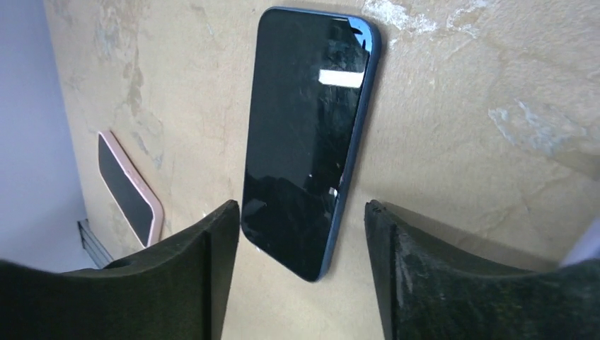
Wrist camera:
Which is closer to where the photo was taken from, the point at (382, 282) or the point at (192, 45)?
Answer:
The point at (382, 282).
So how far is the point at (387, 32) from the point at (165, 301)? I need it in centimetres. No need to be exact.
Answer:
Around 13 cm.
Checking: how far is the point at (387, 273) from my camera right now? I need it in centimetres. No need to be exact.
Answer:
Around 11 cm.
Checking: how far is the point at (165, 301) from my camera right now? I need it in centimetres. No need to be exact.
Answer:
Around 7 cm.
